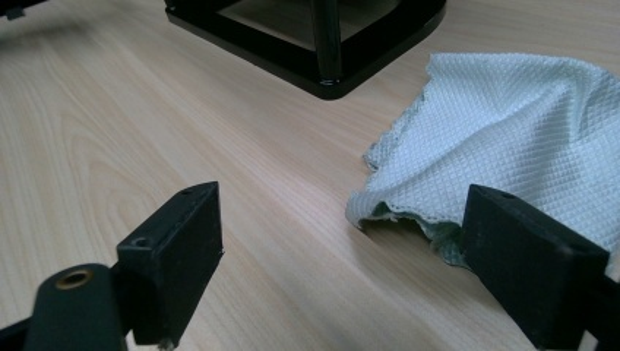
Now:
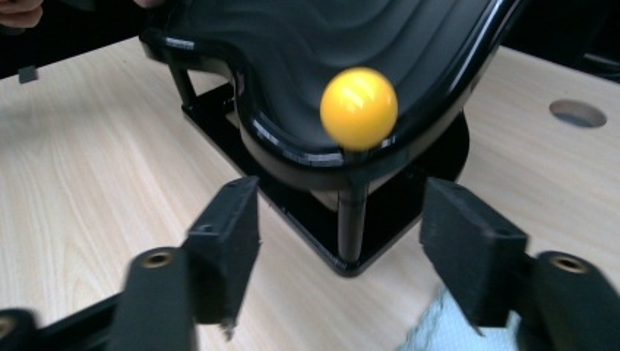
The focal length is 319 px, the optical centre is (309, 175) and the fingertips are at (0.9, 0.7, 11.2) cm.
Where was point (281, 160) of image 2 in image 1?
out of view
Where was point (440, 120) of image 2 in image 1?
out of view
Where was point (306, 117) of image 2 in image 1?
out of view
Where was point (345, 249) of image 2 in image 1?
[325, 66]
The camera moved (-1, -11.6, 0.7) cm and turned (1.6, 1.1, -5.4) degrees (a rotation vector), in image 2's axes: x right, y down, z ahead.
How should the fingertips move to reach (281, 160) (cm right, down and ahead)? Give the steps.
In image 1: out of view, so can't triangulate
Depth ≈ 16.1 cm
Right of the camera = (x - centre x) · depth / focal length = (281 - 309) · 16.1 / 319 = -1.4 cm
Down from the camera = (y - centre y) · depth / focal length = (160 - 175) · 16.1 / 319 = -0.8 cm
Offset = (right, down, depth) - fingertips = (-1.4, -0.8, 16.1) - (0.9, 0.7, 11.2) = (-2.3, -1.5, 4.9) cm
Would closing now pinch that exact spot? no
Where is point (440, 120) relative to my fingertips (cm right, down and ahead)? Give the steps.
In image 1: out of view, so can't triangulate
Depth ≈ 14.6 cm
Right of the camera = (x - centre x) · depth / focal length = (440 - 309) · 14.6 / 319 = 6.0 cm
Down from the camera = (y - centre y) · depth / focal length = (120 - 175) · 14.6 / 319 = -2.5 cm
Offset = (right, down, depth) - fingertips = (6.0, -2.5, 14.6) - (0.9, 0.7, 11.2) = (5.1, -3.2, 3.4) cm
Would closing now pinch that exact spot? no
